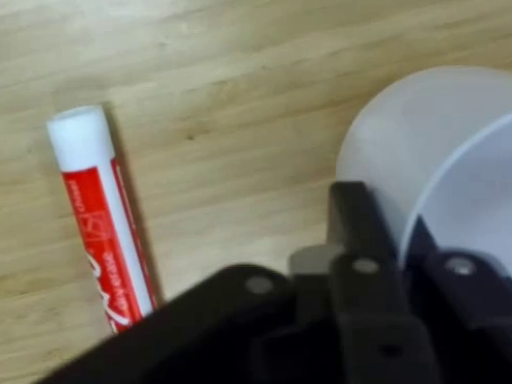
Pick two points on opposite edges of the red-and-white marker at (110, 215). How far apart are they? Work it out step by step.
Physical size ≈ 1.7 cm
Edges: (78, 226), (129, 210)
Apparent size = √((129 − 78)² + (226 − 210)²) = 53 px
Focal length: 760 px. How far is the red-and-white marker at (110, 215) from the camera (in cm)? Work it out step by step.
Depth = focal length × physical size / apparent size = 760 × 1.7 / 53 = 24.4 cm
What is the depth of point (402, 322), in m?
0.103
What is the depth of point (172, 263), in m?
0.269
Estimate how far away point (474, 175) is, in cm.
22.0
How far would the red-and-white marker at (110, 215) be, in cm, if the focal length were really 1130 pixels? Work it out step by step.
Depth = focal length × physical size / apparent size = 1130 × 1.7 / 53 = 36.2 cm
